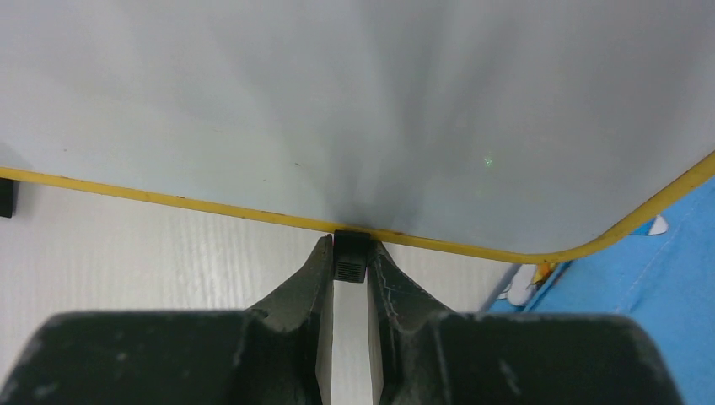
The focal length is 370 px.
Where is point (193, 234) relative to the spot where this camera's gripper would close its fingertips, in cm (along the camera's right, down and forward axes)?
(-7.1, -0.3, 1.4)

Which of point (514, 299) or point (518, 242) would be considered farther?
point (514, 299)

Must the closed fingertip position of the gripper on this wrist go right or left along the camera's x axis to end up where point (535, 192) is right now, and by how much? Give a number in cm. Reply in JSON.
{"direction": "right", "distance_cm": 6.0}

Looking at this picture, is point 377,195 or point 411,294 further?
point 377,195

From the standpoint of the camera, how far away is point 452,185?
119mm

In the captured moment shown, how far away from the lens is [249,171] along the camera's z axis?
0.396 feet

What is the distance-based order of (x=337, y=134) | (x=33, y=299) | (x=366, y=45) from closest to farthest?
(x=366, y=45), (x=337, y=134), (x=33, y=299)

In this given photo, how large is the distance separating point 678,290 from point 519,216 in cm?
9.6

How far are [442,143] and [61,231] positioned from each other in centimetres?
16.8

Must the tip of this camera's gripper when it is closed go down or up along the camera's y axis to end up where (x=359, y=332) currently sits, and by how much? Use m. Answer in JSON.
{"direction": "down", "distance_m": 0.042}

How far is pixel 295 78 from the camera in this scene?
9.2 centimetres

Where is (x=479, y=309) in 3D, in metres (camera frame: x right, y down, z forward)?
(0.057, 0.049, 0.167)

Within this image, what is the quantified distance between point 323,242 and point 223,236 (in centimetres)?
5.5

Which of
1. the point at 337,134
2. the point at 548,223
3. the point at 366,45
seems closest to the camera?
the point at 366,45

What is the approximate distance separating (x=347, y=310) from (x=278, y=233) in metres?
0.047

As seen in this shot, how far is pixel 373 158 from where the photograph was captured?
0.112 metres

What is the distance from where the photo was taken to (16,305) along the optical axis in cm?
16.1

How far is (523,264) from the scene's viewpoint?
16.4 centimetres

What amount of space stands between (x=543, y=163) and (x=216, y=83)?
0.095 metres

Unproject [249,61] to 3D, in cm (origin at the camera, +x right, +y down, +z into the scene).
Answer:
(-2.6, -3.5, 9.0)

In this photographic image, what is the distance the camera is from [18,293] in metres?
0.161

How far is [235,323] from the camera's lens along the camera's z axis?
0.034 metres

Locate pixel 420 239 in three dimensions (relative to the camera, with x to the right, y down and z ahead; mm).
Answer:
(26, 14, 144)

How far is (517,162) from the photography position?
0.354ft

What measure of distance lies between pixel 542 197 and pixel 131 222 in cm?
16.8

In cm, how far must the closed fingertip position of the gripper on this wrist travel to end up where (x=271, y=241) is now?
3.9

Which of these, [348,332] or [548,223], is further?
[348,332]
